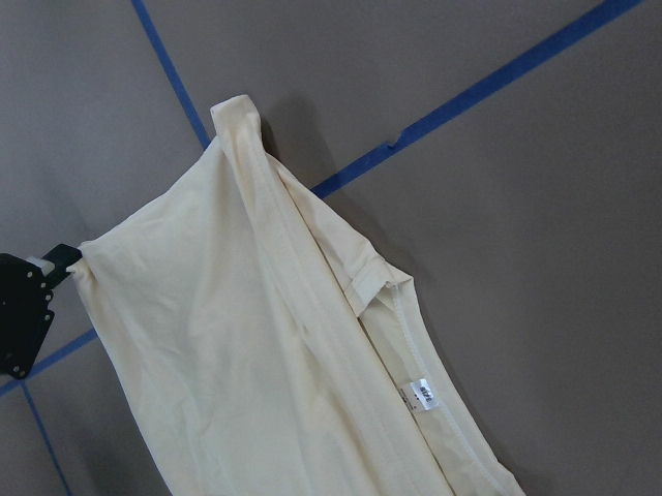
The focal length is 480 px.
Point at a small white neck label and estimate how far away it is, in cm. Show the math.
Position in the image: (417, 393)
Endpoints: (411, 383), (426, 410)
Size in pixels = sqrt((426 - 411)^2 + (410 - 383)^2) = 31 px
True size ≈ 1.9 cm
Distance from the camera = focal length * true size / size in pixels = 480 * 1.9 / 31 = 29.4 cm
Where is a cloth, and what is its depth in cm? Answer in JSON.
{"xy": [263, 336], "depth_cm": 36.1}
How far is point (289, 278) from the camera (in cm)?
32.4
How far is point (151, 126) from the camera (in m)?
0.391
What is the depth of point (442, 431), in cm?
30.1
